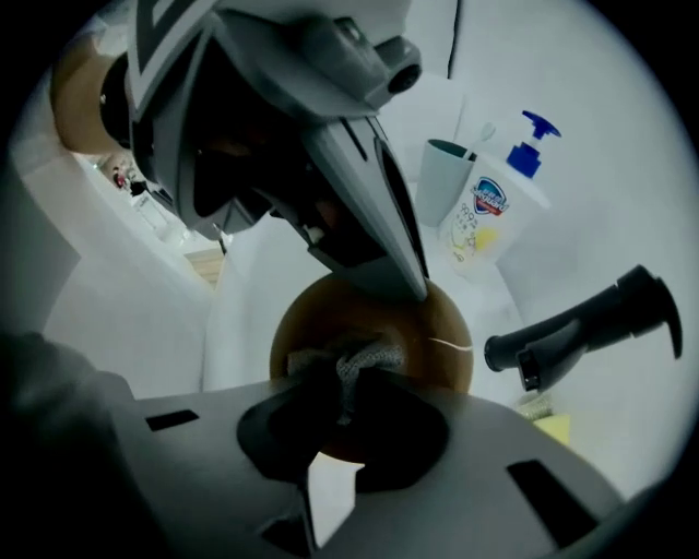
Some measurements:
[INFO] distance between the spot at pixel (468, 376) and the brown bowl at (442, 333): 3.1cm
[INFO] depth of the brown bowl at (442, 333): 9.1cm
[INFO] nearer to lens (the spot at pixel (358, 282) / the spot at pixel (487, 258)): the spot at pixel (358, 282)
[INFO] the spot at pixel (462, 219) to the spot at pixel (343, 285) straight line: 17.6cm
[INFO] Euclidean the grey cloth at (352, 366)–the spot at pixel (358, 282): 4.7cm
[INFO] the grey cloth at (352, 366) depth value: 8.3cm
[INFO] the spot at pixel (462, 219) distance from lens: 16.8cm
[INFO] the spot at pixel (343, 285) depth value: 9.3cm
